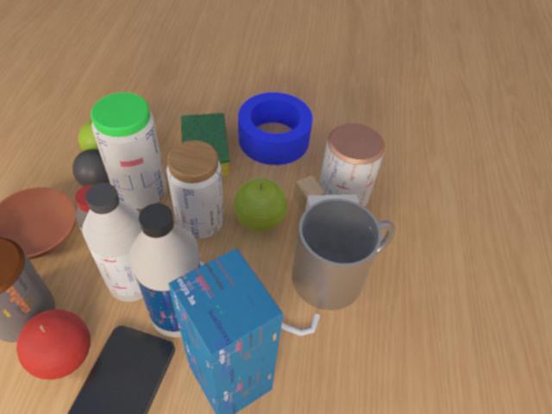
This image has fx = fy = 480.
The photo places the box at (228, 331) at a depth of 36.7 cm.
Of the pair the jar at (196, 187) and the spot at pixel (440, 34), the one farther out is the spot at pixel (440, 34).
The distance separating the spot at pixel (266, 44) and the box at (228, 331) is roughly 69.2 cm.
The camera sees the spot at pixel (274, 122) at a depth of 79.2 cm.
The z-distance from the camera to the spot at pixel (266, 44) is 92.7 cm.
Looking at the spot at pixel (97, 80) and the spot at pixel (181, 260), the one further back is the spot at pixel (97, 80).
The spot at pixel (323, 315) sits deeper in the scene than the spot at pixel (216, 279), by 19.4 cm.
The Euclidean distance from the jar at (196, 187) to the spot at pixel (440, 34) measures 67.7 cm.
